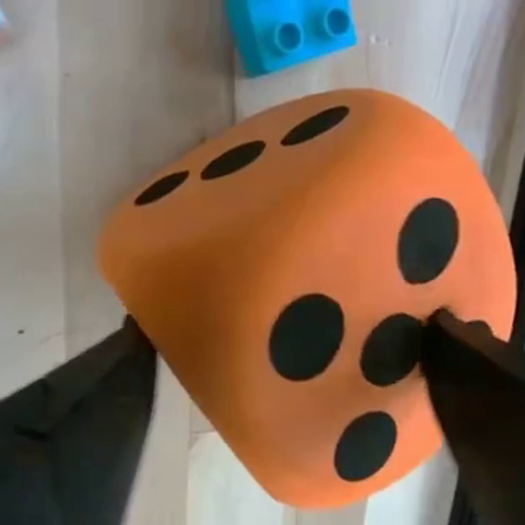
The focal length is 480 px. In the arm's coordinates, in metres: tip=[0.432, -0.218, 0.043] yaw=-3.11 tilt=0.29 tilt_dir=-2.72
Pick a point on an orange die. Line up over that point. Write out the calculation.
Orange die: at (321, 285)
Going straight down, the gripper lands at: (298, 340)
Gap right in the picture ≈ -0.004 m
Gap up in the picture ≈ 0.020 m
Picture right, in the arm's axes = (cos(yaw), sin(yaw)) = (cos(-3.11), sin(-3.11)) = (-1.000, -0.032)
Picture up, in the arm's axes = (-sin(yaw), cos(yaw)) = (0.032, -1.000)
Move = gap right * picture right + gap up * picture up = -0.004 * (-1.000, -0.032) + 0.020 * (0.032, -1.000) = (0.005, -0.020) m
Goal = tip + move = (0.432, -0.218) + (0.005, -0.020) = (0.437, -0.238) m
Length of the move = sqrt(0.005^2 + (-0.020)^2) = 0.021 m
Lined up before moving (within 0.02 m)? 0.021 >= 0.02, so no
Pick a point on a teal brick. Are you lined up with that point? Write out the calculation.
Teal brick: at (289, 32)
Going straight down, the gripper lands at: (298, 340)
Gap right in the picture ≈ 0.006 m
Gap up in the picture ≈ 0.071 m
Picture right, in the arm's axes = (cos(yaw), sin(yaw)) = (cos(-3.11), sin(-3.11)) = (-1.000, -0.032)
Picture up, in the arm's axes = (-sin(yaw), cos(yaw)) = (0.032, -1.000)
Move = gap right * picture right + gap up * picture up = 0.006 * (-1.000, -0.032) + 0.071 * (0.032, -1.000) = (-0.004, -0.071) m
Goal = tip + move = (0.432, -0.218) + (-0.004, -0.071) = (0.428, -0.289) m
Length of the move = sqrt((-0.004)^2 + (-0.071)^2) = 0.071 m
Lined up (within 0.02 m)? 0.071 >= 0.02, so no
